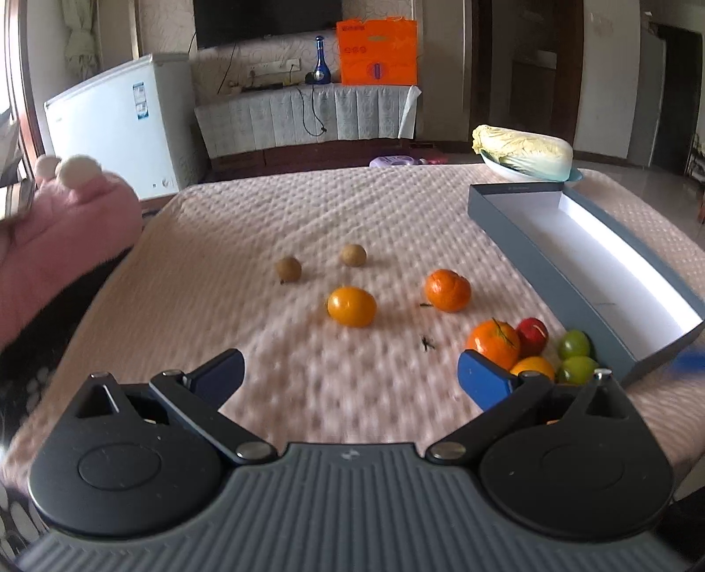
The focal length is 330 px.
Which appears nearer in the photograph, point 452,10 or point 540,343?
point 540,343

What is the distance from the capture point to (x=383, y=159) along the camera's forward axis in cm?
171.9

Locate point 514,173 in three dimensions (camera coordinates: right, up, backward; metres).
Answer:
(0.264, 0.167, -0.472)

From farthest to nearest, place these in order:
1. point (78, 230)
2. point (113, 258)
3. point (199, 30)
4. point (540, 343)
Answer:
point (199, 30), point (113, 258), point (78, 230), point (540, 343)

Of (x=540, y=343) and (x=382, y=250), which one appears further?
(x=382, y=250)

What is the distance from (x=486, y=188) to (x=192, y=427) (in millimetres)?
421

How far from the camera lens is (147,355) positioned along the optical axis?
242mm

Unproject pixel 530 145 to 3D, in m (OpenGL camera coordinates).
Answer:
(0.313, 0.229, -0.486)

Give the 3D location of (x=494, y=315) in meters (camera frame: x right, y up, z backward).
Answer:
(0.124, -0.035, -0.270)

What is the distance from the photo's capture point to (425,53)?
1737 mm

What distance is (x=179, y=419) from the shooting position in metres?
0.070

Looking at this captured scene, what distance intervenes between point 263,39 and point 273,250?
1.995m

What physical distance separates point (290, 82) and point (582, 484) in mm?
2245

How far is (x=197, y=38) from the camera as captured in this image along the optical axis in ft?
4.894

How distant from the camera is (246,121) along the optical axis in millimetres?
1599

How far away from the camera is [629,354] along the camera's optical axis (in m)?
0.162

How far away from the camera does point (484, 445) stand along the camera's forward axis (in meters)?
0.059

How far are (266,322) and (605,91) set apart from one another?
3.164 meters

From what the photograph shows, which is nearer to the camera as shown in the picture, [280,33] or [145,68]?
[145,68]

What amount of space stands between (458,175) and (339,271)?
0.325 metres

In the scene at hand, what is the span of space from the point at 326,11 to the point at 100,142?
59.43 inches

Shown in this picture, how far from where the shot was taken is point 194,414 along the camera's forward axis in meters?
0.069

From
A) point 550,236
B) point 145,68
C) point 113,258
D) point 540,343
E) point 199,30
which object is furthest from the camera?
point 199,30
